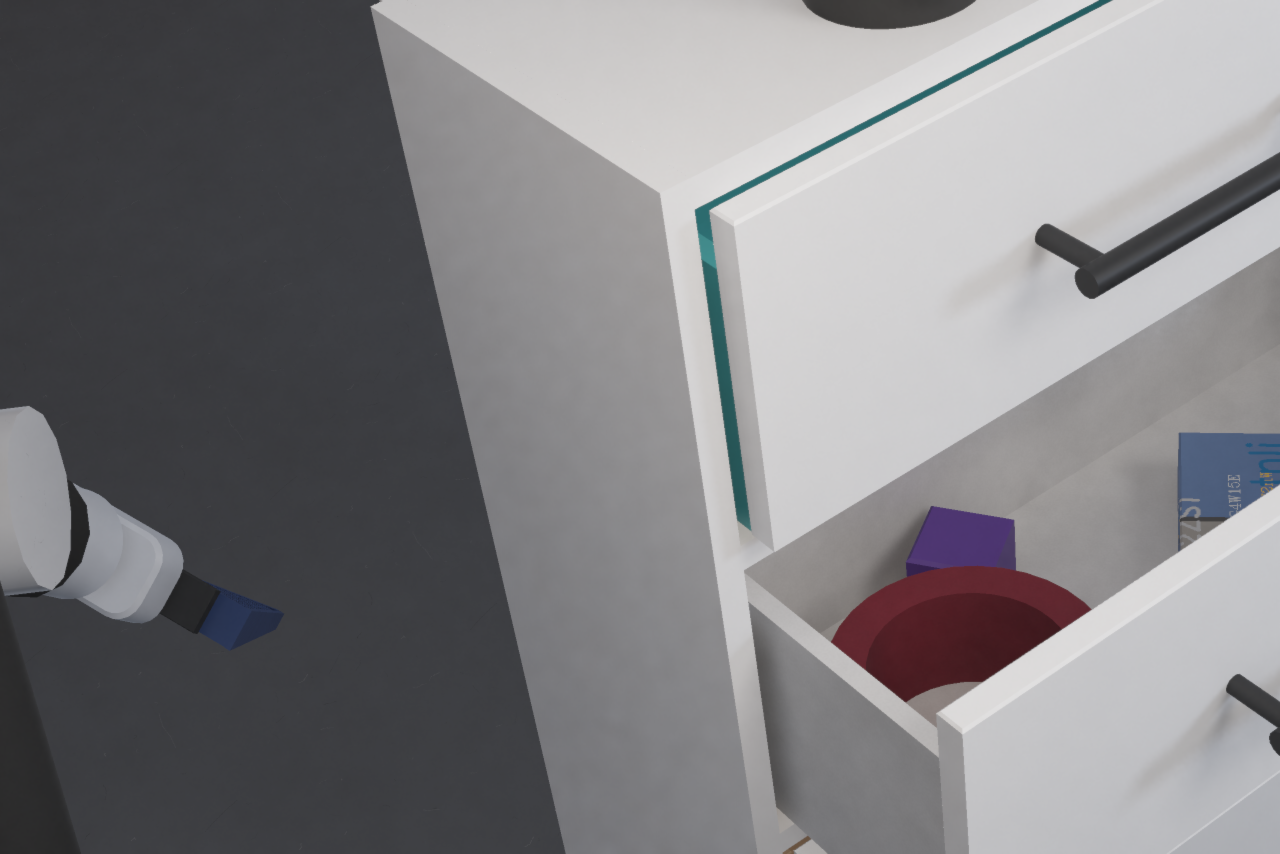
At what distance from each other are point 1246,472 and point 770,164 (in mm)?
331

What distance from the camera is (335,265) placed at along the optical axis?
1.709 meters

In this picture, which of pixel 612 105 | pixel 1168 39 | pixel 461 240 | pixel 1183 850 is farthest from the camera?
pixel 1183 850

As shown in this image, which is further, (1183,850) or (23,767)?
(1183,850)

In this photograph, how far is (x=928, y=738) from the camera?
0.707 meters

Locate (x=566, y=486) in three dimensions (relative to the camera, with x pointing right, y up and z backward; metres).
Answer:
(-0.027, -0.022, -0.808)

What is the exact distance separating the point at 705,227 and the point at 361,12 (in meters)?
1.224

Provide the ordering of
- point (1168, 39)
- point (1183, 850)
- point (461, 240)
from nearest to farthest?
point (1168, 39) < point (461, 240) < point (1183, 850)

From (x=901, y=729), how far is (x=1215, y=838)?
0.359 meters

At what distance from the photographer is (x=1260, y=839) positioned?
3.410 ft

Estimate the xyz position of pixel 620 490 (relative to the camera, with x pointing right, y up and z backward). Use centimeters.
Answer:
(-0.7, -2.2, -76.7)

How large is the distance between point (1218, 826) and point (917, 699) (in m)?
0.225

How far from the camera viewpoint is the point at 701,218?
34.60 inches

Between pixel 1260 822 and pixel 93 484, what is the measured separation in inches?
33.44

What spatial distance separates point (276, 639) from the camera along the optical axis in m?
1.388

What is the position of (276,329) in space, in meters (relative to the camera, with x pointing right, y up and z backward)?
(-0.271, 0.073, -1.652)

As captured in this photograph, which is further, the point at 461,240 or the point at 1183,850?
the point at 1183,850

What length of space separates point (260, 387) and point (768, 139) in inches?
39.16

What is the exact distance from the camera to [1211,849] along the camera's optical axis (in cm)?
101.4

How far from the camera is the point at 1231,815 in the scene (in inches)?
39.77

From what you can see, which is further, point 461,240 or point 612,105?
point 461,240

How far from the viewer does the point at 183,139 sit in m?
1.891

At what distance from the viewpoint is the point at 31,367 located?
1655 mm
